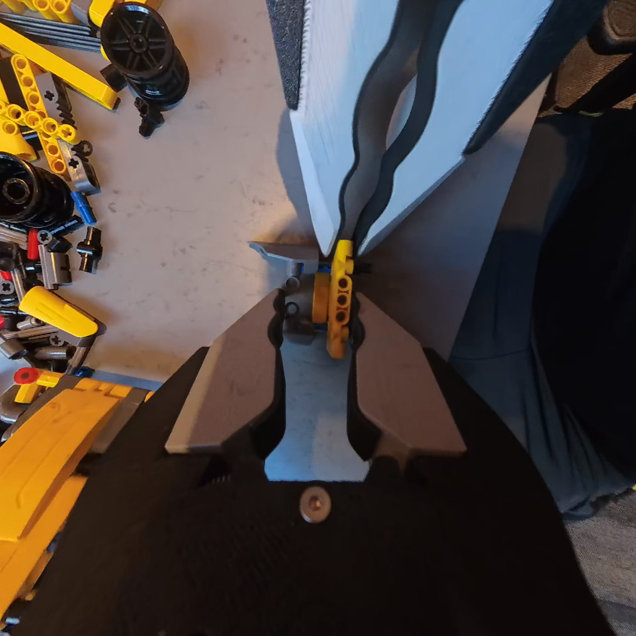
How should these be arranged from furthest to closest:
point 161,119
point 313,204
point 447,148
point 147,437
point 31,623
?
1. point 161,119
2. point 313,204
3. point 447,148
4. point 147,437
5. point 31,623

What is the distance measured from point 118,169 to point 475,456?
0.199 m

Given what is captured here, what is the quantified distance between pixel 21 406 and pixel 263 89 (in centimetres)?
19.8

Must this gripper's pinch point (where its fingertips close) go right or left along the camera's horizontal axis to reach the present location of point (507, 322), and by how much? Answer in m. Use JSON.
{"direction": "right", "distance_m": 0.198}

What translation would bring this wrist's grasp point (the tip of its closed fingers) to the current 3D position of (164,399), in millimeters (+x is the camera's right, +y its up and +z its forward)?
(-42, -38, -78)

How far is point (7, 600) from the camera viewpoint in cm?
8.0

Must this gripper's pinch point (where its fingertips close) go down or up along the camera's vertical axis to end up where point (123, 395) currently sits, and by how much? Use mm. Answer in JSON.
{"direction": "down", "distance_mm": 52}

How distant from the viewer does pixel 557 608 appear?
40mm

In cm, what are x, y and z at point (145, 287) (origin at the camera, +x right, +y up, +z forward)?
(-9.7, 1.7, 15.0)

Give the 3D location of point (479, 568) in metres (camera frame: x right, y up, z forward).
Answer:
(0.026, -0.040, 0.042)

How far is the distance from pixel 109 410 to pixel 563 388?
371 millimetres

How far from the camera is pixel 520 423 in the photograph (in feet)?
0.951

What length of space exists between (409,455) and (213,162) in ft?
0.537

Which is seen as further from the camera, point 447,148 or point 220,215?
point 220,215

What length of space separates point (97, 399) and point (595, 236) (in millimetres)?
371

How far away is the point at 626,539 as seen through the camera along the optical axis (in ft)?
3.268

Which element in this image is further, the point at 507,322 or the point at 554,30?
the point at 507,322

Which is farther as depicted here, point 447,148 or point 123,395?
point 123,395

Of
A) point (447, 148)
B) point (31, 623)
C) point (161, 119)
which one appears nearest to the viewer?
point (31, 623)

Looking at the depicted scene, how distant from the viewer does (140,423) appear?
6.8cm

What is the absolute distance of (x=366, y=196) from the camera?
0.500 ft

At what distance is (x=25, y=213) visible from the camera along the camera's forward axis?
12.4 centimetres

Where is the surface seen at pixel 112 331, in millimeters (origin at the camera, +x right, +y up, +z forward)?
(-117, -7, 151)

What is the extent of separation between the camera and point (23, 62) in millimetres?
130

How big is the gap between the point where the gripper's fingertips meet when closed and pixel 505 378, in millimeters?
257

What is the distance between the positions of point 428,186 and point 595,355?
24.6cm

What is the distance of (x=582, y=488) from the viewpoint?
0.966 feet
